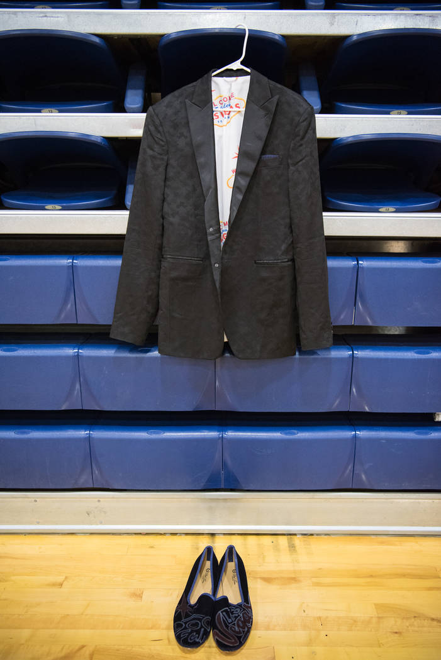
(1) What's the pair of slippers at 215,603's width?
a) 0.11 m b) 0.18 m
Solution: b) 0.18 m
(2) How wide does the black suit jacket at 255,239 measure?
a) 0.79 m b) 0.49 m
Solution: b) 0.49 m
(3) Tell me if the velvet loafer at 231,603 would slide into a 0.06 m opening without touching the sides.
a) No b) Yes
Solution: a) No
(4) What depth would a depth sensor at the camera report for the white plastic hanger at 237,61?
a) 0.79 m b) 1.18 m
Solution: b) 1.18 m
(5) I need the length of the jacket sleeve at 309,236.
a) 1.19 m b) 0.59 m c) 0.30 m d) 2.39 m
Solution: b) 0.59 m
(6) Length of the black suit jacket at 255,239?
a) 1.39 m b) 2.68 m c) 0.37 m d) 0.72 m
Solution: d) 0.72 m
